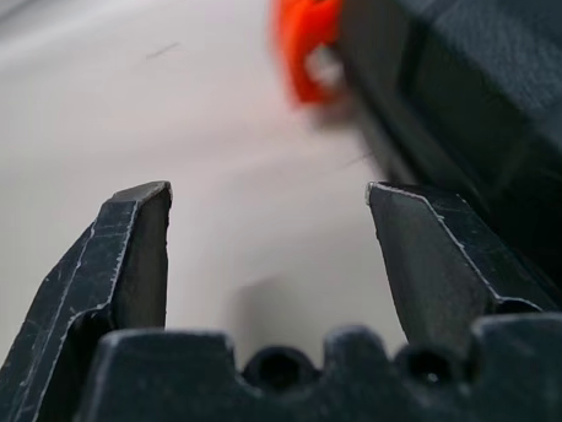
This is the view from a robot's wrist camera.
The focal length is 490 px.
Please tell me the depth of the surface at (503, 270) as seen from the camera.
Roughly 7.0 cm.
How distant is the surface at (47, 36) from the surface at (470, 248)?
Roughly 20.7 cm.
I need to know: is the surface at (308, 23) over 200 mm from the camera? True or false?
False.
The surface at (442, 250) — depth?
Roughly 7.8 cm.
